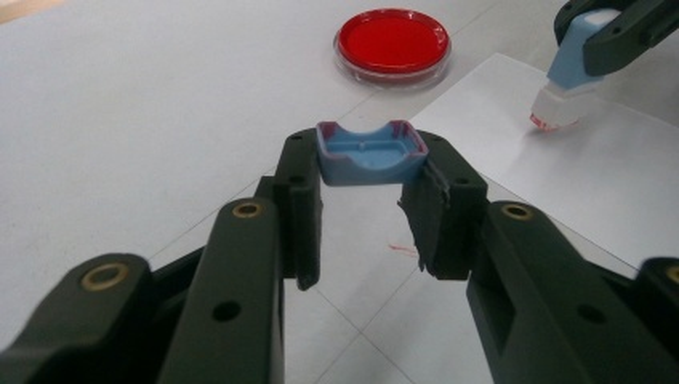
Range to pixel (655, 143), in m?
Maybe 0.194 meters.
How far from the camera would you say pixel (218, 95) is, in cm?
Around 23.0 centimeters.
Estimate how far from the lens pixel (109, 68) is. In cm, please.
The depth is 25.2 centimeters.
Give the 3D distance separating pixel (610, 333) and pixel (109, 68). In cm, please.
Approximately 31.0 centimeters.
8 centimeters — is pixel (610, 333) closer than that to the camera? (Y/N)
Y
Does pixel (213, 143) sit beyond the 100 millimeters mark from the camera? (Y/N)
Y
